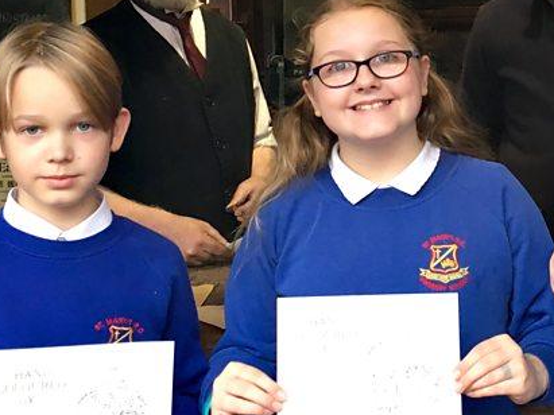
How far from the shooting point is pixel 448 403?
1337 millimetres

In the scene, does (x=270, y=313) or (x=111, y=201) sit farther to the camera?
(x=111, y=201)

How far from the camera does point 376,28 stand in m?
1.49

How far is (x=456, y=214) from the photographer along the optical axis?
146 cm

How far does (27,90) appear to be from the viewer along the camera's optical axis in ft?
4.85

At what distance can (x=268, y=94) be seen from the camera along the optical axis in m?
7.07

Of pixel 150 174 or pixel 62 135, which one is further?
pixel 150 174

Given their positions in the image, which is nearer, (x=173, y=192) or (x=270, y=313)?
(x=270, y=313)

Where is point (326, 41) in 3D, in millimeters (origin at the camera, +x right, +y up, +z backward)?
(74, 246, -1506)

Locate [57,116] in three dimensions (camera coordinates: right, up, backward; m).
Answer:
(-0.30, 0.13, -1.48)

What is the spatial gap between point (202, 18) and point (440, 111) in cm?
129

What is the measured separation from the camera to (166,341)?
4.67 feet

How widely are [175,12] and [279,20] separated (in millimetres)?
4964

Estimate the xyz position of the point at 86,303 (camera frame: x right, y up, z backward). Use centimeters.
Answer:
(-26, -13, -149)

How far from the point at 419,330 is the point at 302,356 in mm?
159

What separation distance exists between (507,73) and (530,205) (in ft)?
3.24

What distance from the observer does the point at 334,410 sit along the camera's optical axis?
136cm

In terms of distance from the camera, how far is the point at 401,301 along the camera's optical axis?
1348mm

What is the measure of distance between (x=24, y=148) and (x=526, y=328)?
754mm

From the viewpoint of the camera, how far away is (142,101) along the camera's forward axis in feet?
8.33

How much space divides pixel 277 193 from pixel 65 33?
0.39m
